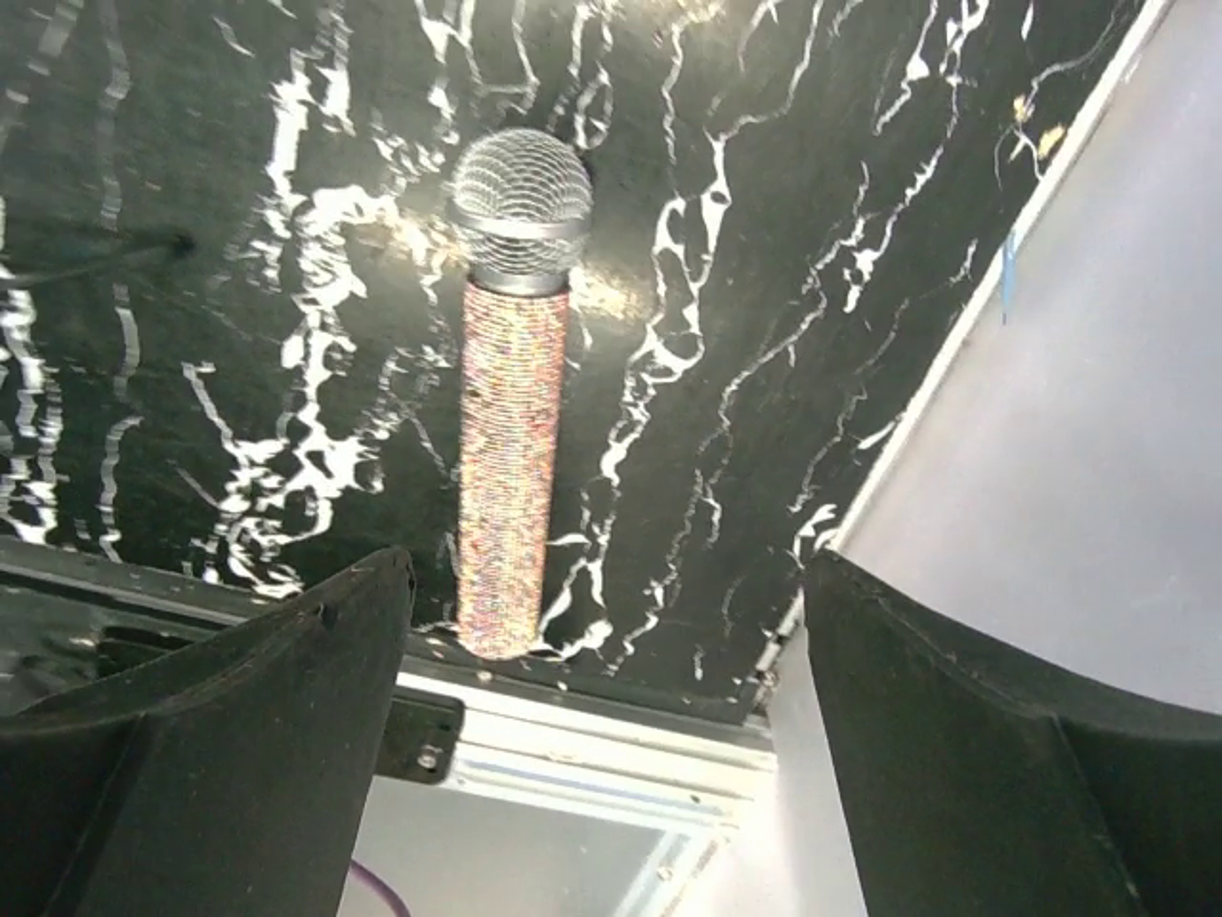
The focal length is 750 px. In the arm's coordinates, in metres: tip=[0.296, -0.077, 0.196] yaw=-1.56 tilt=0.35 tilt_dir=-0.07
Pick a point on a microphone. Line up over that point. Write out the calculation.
Microphone: pixel (512, 459)
Going straight down, the gripper lands at: (595, 294)
Gap right in the image ~ -0.035 m
Gap up in the image ~ -0.058 m
Image right, in the arm's axes = (cos(yaw), sin(yaw)) = (cos(-1.56), sin(-1.56)) = (0.011, -1.000)
Image up, in the arm's axes = (-sin(yaw), cos(yaw)) = (1.000, 0.011)
Move = gap right * image right + gap up * image up = -0.035 * (0.011, -1.000) + (-0.058) * (1.000, 0.011) = (-0.058, 0.034) m
New position = tip + move = (0.296, -0.077) + (-0.058, 0.034) = (0.238, -0.043) m
Length of the move = sqrt((-0.058)**2 + 0.034**2) = 0.067 m
Lined up before moving (within 0.02 m)? 0.067 >= 0.02, so no
